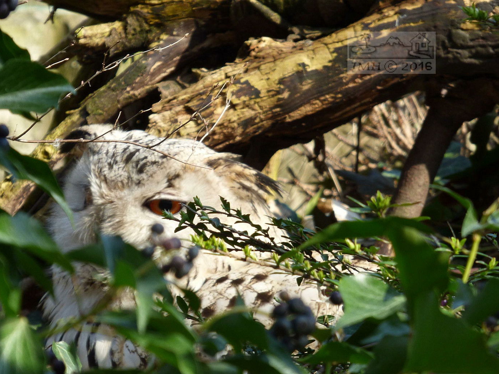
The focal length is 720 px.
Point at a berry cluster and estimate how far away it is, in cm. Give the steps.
Location: (293, 323)
Edges: (287, 293), (297, 350)
Size in pixels = √((297 - 287)² + (350 - 293)²) = 58 px
Real size ≈ 3.5 cm
Distance from the camera = focal length · real size / size in pixels = 720 · 3.5 / 58 = 43.4 cm
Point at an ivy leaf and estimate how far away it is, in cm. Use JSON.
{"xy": [21, 88], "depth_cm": 43.0}
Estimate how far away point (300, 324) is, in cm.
43.0
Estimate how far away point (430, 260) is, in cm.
40.7
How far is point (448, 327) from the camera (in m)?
0.39
